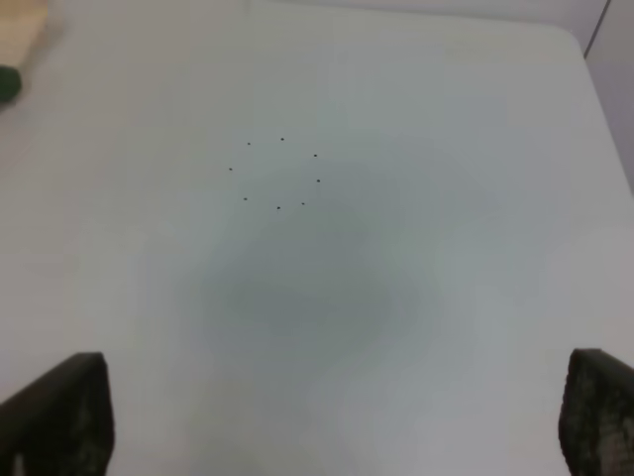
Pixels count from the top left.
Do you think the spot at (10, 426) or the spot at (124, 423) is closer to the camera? The closer one is the spot at (10, 426).
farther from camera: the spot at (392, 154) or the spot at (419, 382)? The spot at (392, 154) is more distant.
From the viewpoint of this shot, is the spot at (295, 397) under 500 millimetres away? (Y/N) Y
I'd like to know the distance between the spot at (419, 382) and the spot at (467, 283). Just about 78 millimetres.
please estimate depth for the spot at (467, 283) It's about 372 millimetres away.
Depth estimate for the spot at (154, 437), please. Around 303 millimetres.
